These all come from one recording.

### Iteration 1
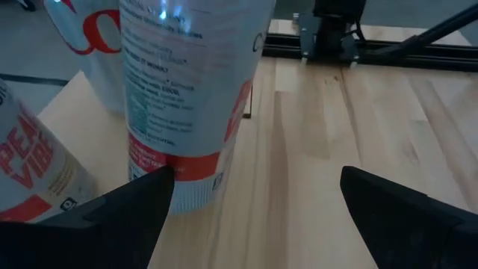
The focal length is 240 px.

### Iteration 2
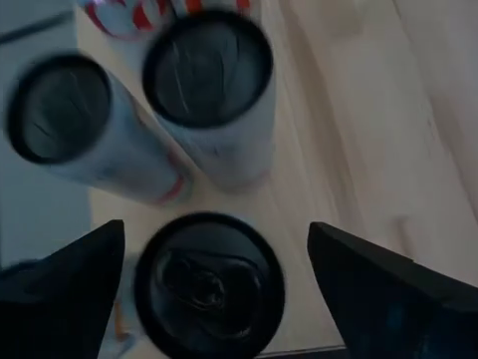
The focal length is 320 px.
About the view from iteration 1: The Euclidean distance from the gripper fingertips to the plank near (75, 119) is 211 mm.
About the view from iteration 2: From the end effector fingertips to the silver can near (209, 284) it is 17 mm.
